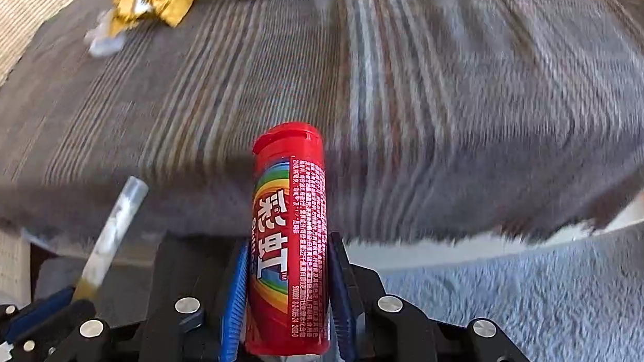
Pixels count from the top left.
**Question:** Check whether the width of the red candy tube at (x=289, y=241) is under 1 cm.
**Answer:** No

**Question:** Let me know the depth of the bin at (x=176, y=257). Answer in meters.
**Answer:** I'd estimate 0.327 m.

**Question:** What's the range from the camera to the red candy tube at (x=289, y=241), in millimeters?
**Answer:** 107 mm or so.

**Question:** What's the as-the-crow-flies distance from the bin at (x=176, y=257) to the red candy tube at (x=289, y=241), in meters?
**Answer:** Approximately 0.260 m.

